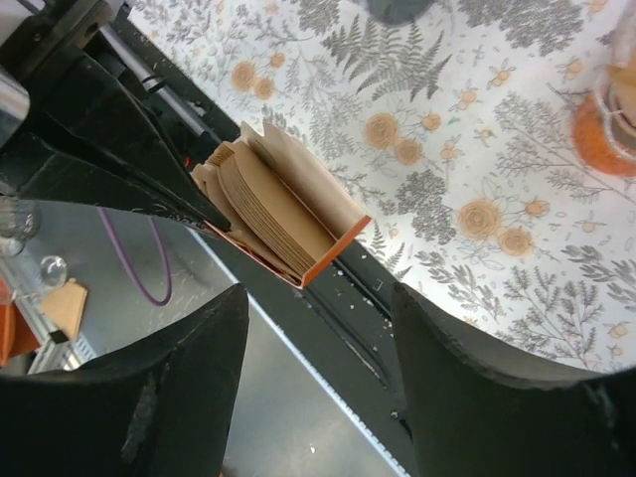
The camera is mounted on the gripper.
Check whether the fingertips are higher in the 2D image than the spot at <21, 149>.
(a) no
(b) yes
(a)
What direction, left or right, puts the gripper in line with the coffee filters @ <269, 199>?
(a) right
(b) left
(b)
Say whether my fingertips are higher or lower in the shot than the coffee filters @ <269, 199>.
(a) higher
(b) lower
(b)
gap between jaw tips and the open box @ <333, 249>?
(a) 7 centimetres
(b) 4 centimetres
(a)
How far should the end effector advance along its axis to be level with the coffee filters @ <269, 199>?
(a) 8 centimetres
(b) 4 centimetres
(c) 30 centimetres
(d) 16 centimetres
(a)
